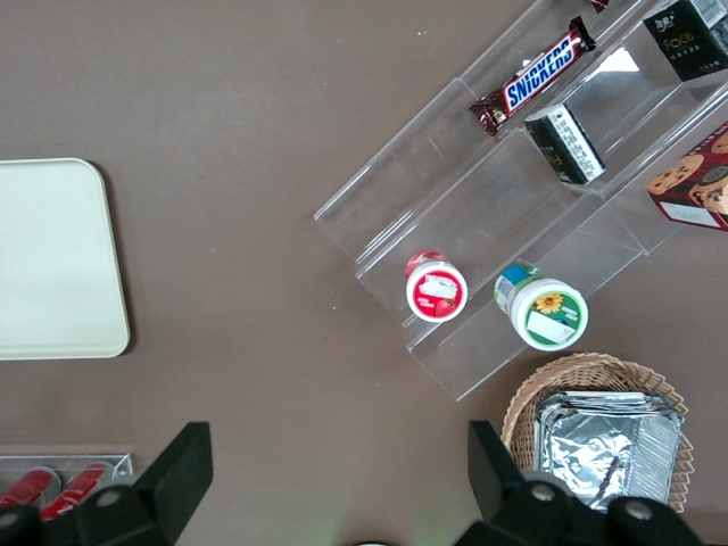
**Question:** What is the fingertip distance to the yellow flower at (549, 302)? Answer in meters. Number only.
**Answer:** 0.231

